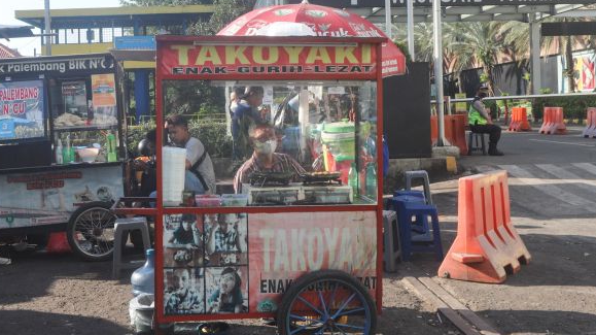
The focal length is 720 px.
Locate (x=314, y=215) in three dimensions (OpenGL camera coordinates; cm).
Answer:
(11, -34, -503)

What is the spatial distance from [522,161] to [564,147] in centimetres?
315

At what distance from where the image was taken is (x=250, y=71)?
16.3ft

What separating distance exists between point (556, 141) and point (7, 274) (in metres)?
15.4

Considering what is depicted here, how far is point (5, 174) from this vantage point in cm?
871

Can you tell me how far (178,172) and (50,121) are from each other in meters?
4.64

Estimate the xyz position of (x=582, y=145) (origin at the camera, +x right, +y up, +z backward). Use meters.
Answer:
(7.07, 0.54, -17.93)

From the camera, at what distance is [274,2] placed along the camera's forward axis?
2110 cm

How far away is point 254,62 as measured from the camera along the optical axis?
16.3ft

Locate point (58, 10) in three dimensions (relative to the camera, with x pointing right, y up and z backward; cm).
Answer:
(-1445, 943, -4373)

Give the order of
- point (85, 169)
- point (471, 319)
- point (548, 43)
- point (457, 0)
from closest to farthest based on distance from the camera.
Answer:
point (471, 319) < point (85, 169) < point (457, 0) < point (548, 43)

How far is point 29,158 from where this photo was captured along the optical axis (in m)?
9.05

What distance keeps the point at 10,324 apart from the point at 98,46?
134ft

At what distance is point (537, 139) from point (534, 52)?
9.34 m

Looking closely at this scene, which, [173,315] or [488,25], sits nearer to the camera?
[173,315]

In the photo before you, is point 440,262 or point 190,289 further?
point 440,262

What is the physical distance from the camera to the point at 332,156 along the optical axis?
5857 millimetres

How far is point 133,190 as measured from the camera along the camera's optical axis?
933 centimetres

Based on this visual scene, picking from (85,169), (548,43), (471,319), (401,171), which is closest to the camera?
(471,319)

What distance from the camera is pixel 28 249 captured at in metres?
9.43

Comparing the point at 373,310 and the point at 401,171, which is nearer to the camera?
the point at 373,310

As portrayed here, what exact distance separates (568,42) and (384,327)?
3415 cm

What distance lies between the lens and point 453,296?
6803mm
